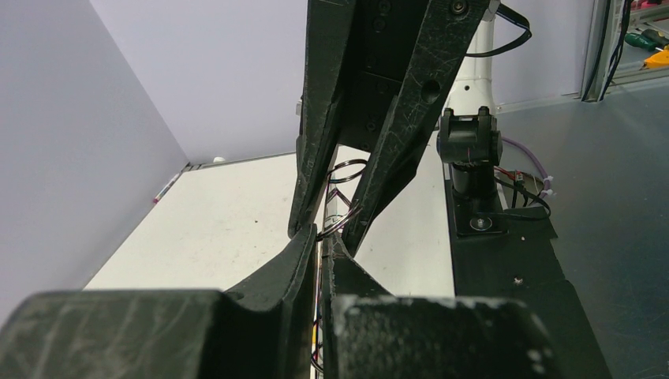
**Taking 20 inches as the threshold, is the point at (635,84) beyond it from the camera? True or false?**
True

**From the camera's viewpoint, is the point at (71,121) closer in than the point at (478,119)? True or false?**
False

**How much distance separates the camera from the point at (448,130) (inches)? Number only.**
18.3

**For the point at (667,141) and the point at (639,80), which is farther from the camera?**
point at (639,80)

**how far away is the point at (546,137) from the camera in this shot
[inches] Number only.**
24.9

